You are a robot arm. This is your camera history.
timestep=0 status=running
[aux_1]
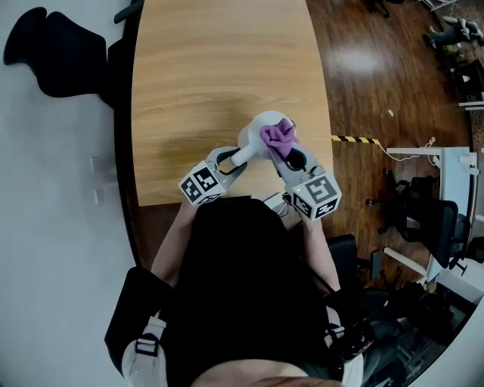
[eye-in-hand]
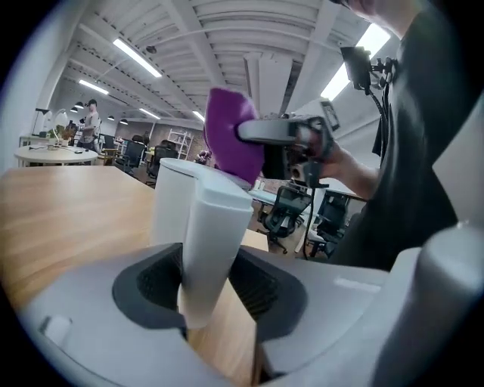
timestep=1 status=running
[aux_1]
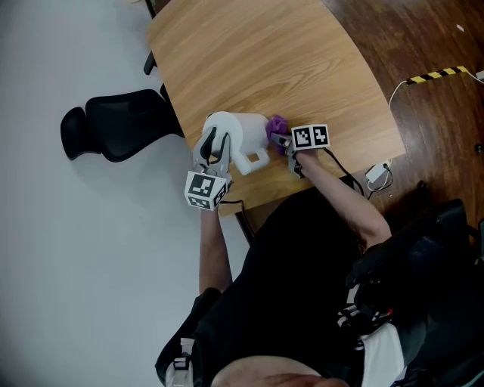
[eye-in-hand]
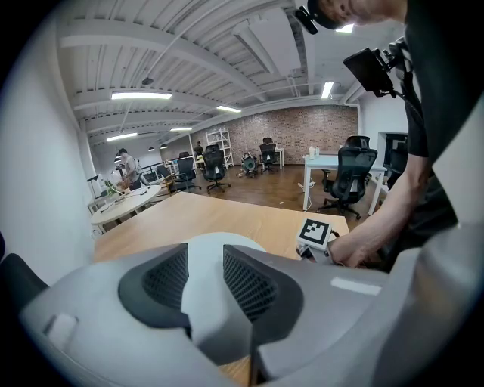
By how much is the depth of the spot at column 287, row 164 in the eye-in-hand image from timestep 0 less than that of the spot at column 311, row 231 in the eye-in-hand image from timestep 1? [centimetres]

6.8 cm

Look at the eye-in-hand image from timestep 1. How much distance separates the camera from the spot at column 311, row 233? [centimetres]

22.4 cm

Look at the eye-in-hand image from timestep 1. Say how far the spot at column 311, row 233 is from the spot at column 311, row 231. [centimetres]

0.6 cm

